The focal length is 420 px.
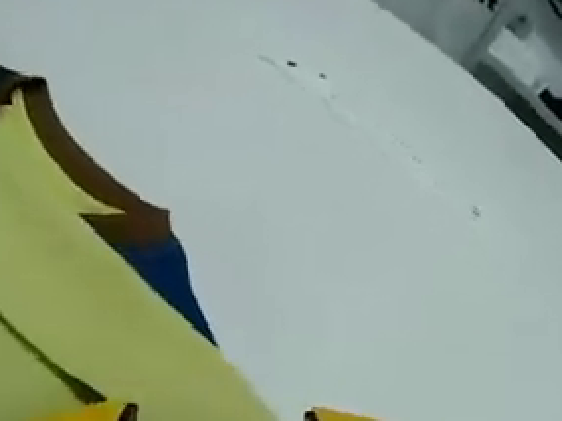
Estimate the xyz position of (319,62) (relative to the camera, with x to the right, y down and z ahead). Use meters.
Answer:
(0.045, -0.160, 0.433)

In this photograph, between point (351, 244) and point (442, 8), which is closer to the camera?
point (351, 244)

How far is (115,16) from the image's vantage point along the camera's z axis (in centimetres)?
32.0

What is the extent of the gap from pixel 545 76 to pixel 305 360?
2122mm

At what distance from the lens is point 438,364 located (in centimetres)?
22.7

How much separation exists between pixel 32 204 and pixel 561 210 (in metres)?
0.69

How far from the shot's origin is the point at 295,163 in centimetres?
28.5

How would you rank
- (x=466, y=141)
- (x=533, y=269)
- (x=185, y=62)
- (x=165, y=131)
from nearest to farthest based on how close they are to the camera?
(x=165, y=131) → (x=185, y=62) → (x=533, y=269) → (x=466, y=141)

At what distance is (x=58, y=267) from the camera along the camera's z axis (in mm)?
157

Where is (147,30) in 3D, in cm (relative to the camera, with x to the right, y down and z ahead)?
(-11.0, -15.7, 32.4)

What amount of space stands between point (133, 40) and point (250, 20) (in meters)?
0.17

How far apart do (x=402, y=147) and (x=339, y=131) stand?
0.08 m

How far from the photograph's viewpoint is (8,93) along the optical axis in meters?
0.20

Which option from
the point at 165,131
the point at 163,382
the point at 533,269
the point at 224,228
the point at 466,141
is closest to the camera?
the point at 163,382

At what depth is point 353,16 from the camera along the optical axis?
65.6 centimetres

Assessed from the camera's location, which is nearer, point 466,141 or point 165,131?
point 165,131

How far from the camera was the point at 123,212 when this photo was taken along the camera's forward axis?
189 mm

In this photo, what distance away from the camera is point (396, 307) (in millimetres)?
241

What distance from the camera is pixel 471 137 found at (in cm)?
52.4

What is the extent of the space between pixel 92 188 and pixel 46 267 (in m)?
0.05

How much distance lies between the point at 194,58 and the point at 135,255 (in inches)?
8.19

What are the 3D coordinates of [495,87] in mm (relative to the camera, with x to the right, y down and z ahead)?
(1247, -689, 2092)

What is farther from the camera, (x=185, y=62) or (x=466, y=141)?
(x=466, y=141)
